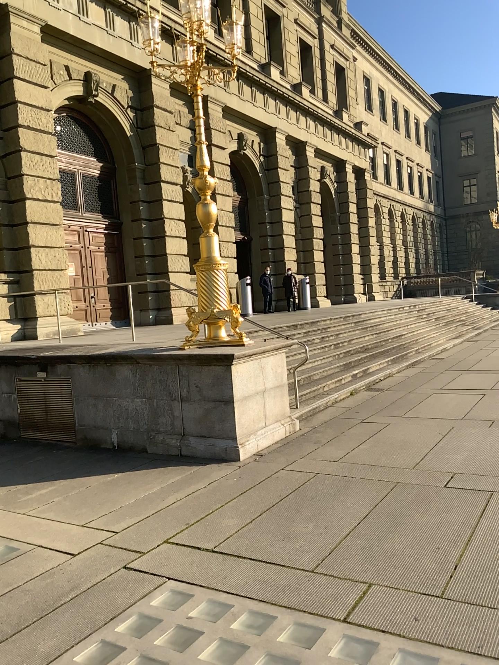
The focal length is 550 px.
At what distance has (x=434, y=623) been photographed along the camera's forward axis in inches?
103

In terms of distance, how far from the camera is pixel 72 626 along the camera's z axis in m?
2.85

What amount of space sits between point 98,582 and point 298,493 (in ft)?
5.77

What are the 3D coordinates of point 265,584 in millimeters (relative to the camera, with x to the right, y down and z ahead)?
(94, 1458, 3104)

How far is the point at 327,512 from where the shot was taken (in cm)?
405

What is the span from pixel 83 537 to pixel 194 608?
1322 millimetres

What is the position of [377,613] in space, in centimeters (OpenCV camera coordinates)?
(64, 143, 275)

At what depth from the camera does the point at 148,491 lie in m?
4.86

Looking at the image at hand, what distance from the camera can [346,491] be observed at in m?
4.43

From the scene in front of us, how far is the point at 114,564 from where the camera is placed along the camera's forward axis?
11.5ft

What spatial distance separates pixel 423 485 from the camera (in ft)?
14.4

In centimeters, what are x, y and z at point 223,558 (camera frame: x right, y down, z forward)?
(-16, 146, 346)

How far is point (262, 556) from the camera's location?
345cm

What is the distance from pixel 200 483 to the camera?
495 cm
